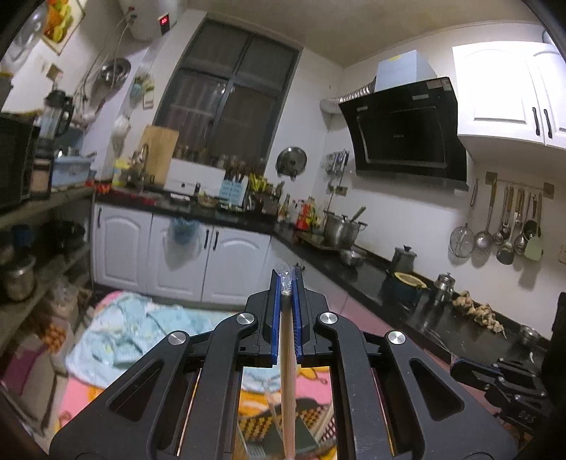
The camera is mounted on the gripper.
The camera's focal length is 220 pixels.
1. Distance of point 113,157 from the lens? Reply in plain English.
The z-distance from the camera to point 113,157 is 1.29 metres.
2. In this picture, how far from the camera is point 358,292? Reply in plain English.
Point 358,292 lies at roughly 0.74 metres from the camera.
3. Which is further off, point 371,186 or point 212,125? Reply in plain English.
Between point 212,125 and point 371,186, the one that lies farther from the camera is point 212,125.
